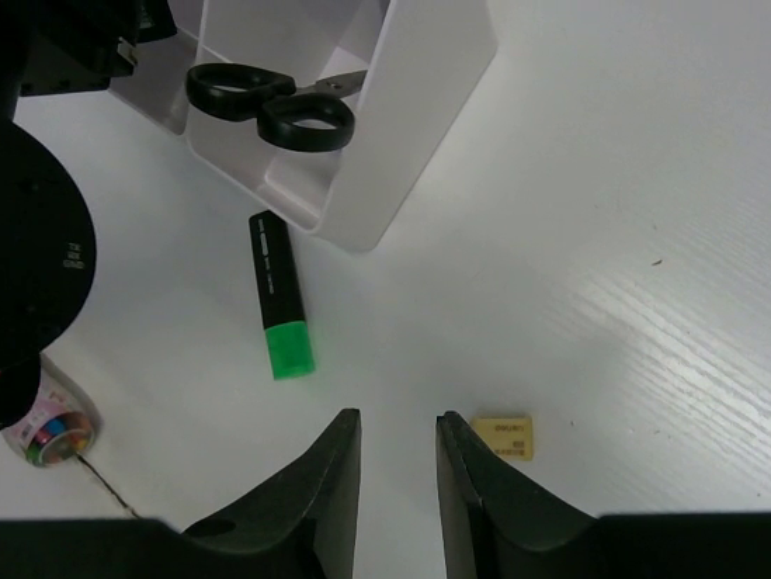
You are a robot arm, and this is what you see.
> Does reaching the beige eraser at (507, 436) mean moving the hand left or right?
Pretty sure it's right.
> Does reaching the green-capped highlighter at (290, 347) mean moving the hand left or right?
Pretty sure it's left.
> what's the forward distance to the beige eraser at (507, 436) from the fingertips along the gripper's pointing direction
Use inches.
Still 2.8 inches.
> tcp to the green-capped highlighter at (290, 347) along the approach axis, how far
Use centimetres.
Roughly 13.4 centimetres.
